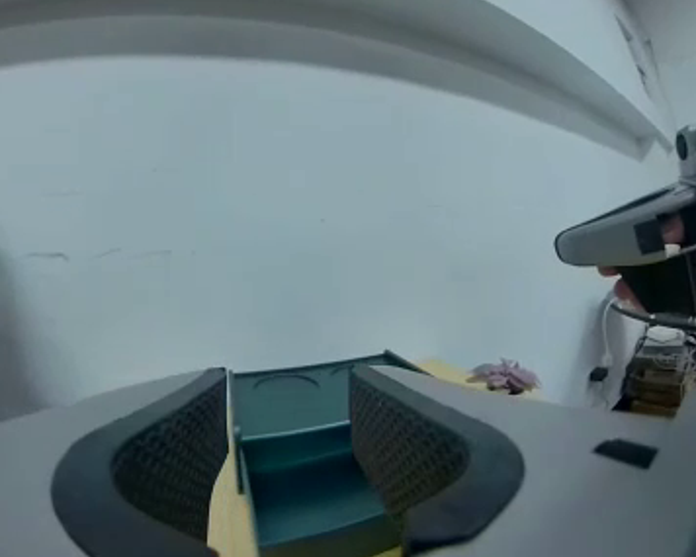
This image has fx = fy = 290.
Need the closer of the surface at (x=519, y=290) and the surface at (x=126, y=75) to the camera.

The surface at (x=126, y=75)

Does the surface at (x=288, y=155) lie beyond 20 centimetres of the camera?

Yes

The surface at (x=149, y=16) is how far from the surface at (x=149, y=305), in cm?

52.5 centimetres

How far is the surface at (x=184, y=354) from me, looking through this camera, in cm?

42.2 centimetres

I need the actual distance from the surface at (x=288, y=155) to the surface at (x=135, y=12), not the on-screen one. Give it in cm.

40.9 centimetres

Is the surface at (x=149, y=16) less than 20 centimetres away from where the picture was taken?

No

